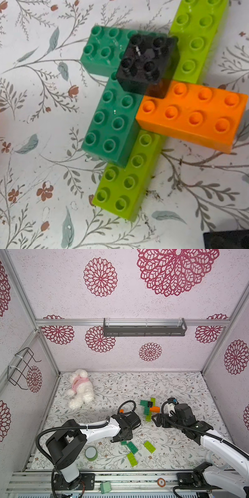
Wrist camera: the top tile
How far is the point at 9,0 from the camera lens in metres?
0.364

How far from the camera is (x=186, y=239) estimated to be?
208 millimetres

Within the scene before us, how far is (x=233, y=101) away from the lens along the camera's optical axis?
0.633 ft

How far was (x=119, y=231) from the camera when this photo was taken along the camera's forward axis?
22.3 centimetres

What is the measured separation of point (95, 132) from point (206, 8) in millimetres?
112

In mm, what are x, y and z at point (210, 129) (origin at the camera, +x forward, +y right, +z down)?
(191, 52, 5)

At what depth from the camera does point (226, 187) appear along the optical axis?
0.214 m

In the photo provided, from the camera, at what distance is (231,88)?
0.239 m

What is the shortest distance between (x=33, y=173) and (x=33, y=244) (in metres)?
0.062

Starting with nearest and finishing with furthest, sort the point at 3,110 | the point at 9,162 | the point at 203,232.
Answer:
the point at 203,232 → the point at 9,162 → the point at 3,110

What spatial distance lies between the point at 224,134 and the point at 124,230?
0.100 m

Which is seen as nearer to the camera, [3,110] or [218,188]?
[218,188]

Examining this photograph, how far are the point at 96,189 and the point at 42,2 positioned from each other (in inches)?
8.64

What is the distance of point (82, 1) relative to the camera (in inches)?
12.73

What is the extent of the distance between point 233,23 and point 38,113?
7.38 inches

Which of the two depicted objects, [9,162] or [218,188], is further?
[9,162]

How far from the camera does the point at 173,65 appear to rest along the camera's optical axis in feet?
0.675

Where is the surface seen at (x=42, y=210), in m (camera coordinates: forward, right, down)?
(0.249, -0.076, 0.073)

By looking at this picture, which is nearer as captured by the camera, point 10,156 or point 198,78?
point 198,78

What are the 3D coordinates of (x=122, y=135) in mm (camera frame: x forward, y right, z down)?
(209, -3, 8)

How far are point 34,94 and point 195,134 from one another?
0.585 feet

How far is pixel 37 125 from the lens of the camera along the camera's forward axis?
0.284 metres

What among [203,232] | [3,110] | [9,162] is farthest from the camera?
[3,110]
